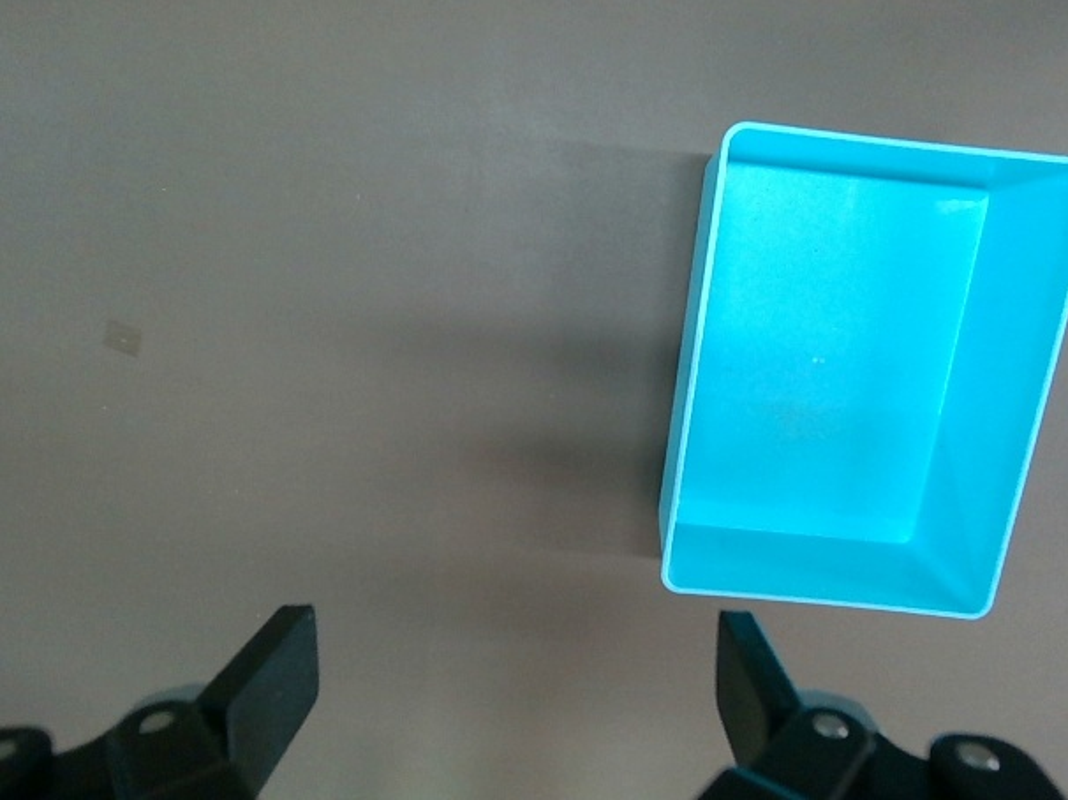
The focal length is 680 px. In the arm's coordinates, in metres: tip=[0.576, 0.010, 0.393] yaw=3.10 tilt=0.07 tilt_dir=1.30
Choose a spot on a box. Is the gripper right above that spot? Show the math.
Box: pixel (820, 377)
Going straight down, the gripper lands at: (557, 364)
Offset right in the picture ~ 0.213 m
Offset up in the picture ~ -0.012 m
Picture right, in the arm's axes = (cos(yaw), sin(yaw)) = (cos(3.10), sin(3.10)) = (-0.999, 0.042)
Picture up, in the arm's axes = (-sin(yaw), cos(yaw)) = (-0.042, -0.999)
Move = offset right * picture right + offset up * picture up = 0.213 * (-0.999, 0.042) + (-0.012) * (-0.042, -0.999) = (-0.212, 0.021) m
New position = tip + move = (0.576, 0.010) + (-0.212, 0.021) = (0.364, 0.031) m
Distance to move = sqrt((-0.212)**2 + 0.021**2) = 0.213 m
Lined up (within 0.02 m)? 0.213 >= 0.02, so no
